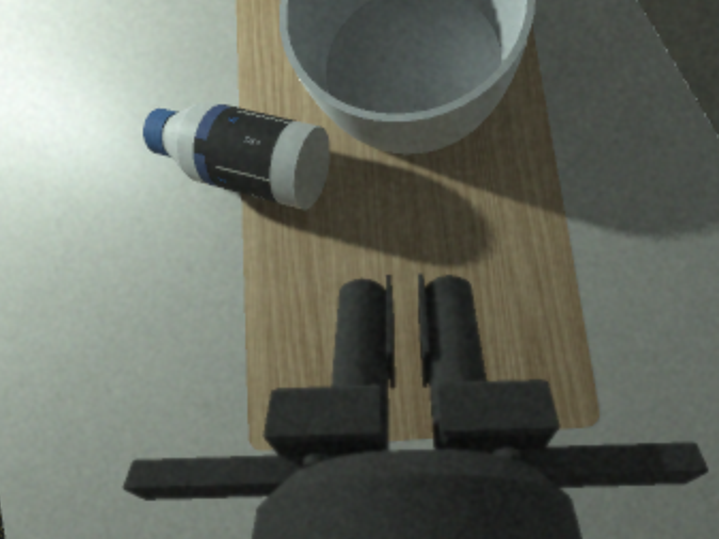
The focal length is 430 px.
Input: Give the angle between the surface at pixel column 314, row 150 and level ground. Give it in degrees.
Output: 90
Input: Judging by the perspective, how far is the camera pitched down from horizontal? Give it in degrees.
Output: 76
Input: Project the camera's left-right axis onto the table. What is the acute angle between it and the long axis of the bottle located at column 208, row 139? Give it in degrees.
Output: 17
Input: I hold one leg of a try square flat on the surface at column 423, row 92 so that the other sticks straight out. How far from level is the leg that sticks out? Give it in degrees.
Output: 90
